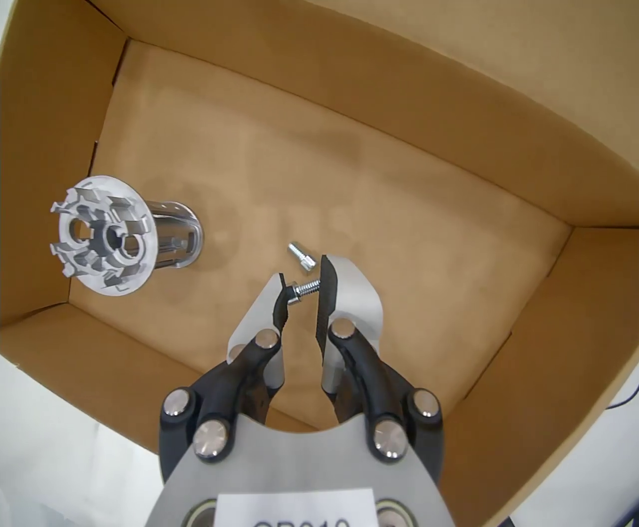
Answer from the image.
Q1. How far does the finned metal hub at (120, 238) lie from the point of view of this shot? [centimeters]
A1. around 10.9 cm

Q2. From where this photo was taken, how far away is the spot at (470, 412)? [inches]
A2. around 5.6 in

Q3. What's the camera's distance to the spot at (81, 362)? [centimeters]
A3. around 14.9 cm

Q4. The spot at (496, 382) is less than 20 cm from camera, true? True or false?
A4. true

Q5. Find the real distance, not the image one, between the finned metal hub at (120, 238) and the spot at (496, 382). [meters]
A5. around 0.217 m

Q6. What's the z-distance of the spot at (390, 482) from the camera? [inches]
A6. around 2.0 in

